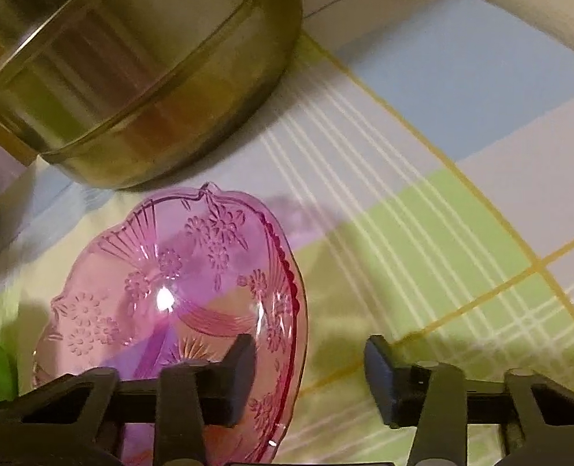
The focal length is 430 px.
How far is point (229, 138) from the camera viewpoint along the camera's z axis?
11.83 inches

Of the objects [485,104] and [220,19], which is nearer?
[485,104]

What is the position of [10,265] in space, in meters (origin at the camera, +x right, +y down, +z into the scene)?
(-0.290, 0.032, 0.389)

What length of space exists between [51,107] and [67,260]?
0.142m

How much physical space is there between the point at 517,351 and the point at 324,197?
0.128 metres

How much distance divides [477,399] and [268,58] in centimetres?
25.1

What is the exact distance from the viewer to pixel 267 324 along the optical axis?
193mm

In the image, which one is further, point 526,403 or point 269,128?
point 269,128

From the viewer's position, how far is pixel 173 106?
256 mm

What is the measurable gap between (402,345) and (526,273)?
0.202 ft

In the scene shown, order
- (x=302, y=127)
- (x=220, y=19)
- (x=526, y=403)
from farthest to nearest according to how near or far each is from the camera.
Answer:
(x=302, y=127) → (x=220, y=19) → (x=526, y=403)

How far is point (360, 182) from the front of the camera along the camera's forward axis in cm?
22.7

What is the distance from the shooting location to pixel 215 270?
0.208 metres

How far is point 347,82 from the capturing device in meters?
0.273

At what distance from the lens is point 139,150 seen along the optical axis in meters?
0.272

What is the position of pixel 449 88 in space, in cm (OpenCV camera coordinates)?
(9.3, -8.5, 23.0)

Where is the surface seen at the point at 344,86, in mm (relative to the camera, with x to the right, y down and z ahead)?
(37, -96, 273)

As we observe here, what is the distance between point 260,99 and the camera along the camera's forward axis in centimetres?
29.2

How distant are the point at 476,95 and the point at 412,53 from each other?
62 millimetres

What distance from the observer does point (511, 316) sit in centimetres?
15.6

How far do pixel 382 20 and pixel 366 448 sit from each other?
0.933ft

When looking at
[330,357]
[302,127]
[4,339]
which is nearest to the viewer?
[330,357]
